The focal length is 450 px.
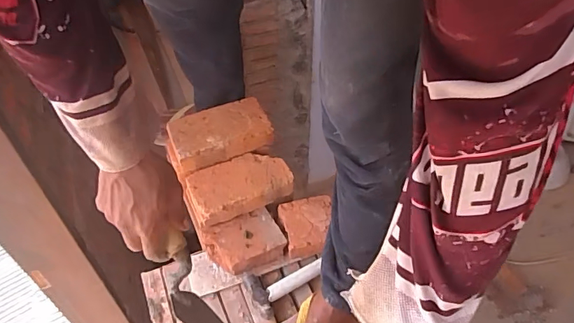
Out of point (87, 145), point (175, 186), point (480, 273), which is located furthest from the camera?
point (175, 186)

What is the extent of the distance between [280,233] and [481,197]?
0.618 metres

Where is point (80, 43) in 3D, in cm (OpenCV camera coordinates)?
(-18.3, -10.5, 39.8)

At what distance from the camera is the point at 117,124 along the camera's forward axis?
0.441 m

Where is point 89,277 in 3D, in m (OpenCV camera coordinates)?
(-0.502, 0.295, 1.141)

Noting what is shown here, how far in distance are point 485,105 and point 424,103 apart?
43 mm

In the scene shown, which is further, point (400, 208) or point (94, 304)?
point (94, 304)

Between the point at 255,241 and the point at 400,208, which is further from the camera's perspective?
the point at 255,241

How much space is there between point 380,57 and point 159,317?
0.705m

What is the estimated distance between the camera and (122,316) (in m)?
1.328

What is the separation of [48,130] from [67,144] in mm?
120

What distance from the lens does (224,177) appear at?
0.921 m

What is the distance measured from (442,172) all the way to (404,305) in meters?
0.134

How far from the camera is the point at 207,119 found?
0.950 meters

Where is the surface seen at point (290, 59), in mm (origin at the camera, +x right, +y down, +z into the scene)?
(19, -504, 2218)

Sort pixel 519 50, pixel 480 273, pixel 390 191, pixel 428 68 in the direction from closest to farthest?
pixel 519 50, pixel 428 68, pixel 480 273, pixel 390 191

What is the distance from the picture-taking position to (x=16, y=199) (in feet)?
2.894

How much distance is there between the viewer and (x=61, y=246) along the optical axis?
3.356ft

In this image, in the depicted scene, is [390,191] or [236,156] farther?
[236,156]

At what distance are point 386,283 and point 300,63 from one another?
6.016 feet

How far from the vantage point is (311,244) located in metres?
0.867

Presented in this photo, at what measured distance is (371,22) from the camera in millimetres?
469

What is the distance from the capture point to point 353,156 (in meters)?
0.571
